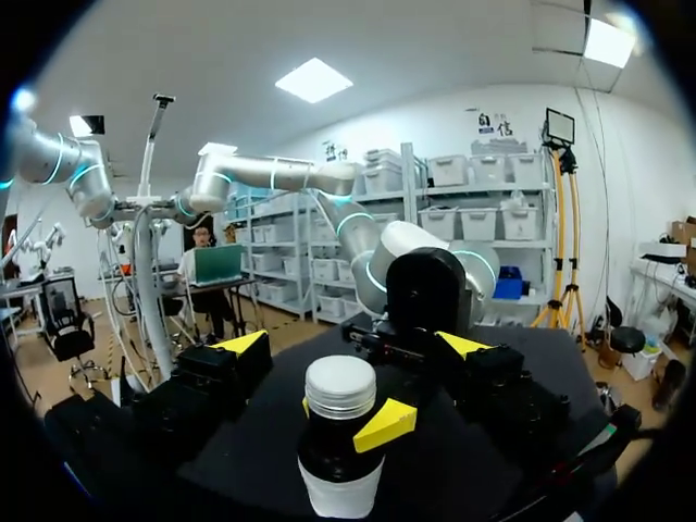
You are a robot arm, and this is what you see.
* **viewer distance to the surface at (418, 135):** 2.15m
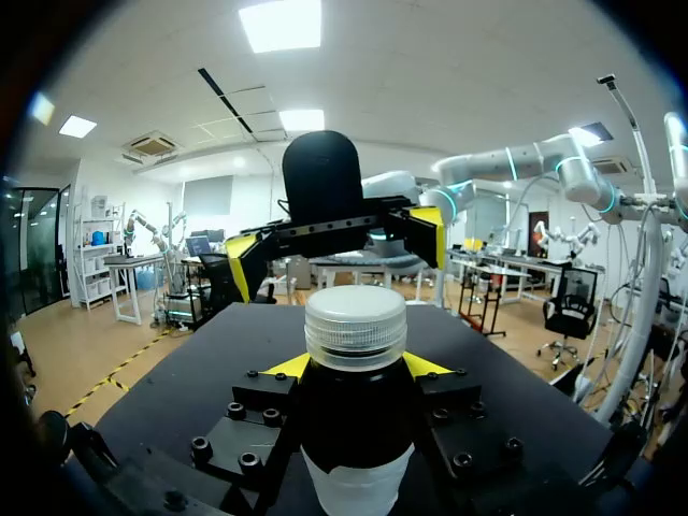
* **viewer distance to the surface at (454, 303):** 3.39m
